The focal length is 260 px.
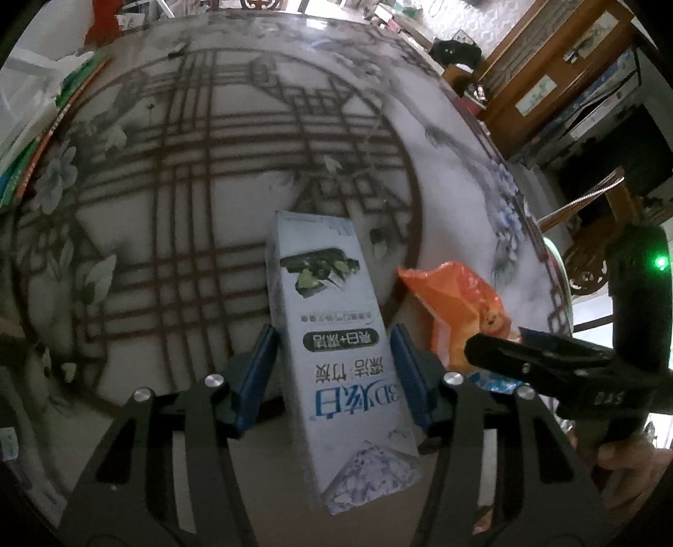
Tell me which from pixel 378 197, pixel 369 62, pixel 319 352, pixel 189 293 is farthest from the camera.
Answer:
pixel 369 62

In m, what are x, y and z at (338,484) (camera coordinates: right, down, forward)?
(0.001, 0.090, 0.077)

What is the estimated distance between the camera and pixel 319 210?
0.193 m

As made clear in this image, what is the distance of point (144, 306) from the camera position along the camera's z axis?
13.1cm

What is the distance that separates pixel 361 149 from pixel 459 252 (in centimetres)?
13.6

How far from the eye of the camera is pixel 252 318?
0.499ft

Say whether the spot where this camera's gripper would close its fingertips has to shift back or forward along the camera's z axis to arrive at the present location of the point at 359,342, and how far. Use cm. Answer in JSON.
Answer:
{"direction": "back", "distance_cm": 2.3}

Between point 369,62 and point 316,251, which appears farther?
point 369,62

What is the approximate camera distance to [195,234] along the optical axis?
0.157m

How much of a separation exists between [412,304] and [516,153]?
8.389 ft

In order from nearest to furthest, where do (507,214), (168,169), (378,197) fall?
1. (168,169)
2. (378,197)
3. (507,214)

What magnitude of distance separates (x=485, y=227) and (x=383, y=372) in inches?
8.95

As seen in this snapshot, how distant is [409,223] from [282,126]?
0.477 feet

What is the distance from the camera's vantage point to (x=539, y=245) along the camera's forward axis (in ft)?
0.962

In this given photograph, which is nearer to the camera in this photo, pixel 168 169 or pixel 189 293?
pixel 189 293

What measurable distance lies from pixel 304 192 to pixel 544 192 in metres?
3.064

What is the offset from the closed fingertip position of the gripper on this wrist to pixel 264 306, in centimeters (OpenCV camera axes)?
(-4.4, -0.8, 2.6)

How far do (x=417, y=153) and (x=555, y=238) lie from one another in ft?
8.830

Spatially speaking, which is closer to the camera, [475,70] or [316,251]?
[316,251]

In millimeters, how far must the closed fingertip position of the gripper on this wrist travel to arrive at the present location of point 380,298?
63

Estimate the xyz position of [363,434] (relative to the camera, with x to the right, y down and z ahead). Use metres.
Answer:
(0.012, 0.073, 0.092)

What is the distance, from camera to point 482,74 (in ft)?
5.452

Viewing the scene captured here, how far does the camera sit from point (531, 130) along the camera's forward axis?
5.004 ft

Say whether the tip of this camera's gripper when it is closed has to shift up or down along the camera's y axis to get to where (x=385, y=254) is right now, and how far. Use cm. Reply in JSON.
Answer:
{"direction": "up", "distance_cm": 4.2}

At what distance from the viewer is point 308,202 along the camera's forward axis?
0.630 feet

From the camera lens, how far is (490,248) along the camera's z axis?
0.802 ft

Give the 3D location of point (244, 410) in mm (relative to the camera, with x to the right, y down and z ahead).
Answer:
(-28, 46, 68)
